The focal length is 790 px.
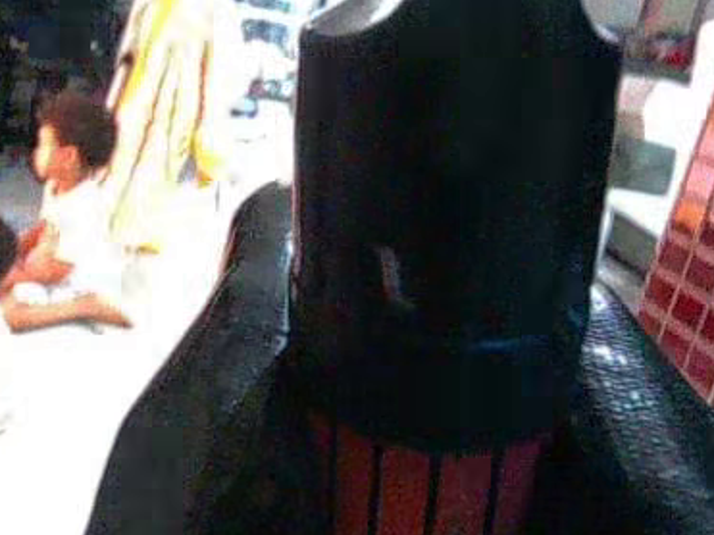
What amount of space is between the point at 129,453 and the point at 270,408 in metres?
0.011

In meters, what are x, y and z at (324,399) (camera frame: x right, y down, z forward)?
(-0.003, 0.010, 0.062)

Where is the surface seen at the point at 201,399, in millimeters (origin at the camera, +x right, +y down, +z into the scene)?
(-12, 10, 61)

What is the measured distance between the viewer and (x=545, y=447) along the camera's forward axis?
6.2 centimetres

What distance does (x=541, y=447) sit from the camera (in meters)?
0.062

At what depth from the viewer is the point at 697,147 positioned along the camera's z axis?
977 millimetres

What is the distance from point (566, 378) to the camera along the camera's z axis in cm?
6.1

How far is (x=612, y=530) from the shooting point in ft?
0.184

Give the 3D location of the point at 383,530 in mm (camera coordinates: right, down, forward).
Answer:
(2, 21, 65)

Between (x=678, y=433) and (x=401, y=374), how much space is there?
0.021 metres

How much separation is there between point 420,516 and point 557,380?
15 mm

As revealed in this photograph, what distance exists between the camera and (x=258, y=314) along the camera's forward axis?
0.068 m

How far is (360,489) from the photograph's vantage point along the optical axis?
0.064 metres

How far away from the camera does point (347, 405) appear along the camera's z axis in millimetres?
61

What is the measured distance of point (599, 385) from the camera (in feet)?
0.207

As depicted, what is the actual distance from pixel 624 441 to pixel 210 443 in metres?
0.030

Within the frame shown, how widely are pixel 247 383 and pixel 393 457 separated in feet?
0.041
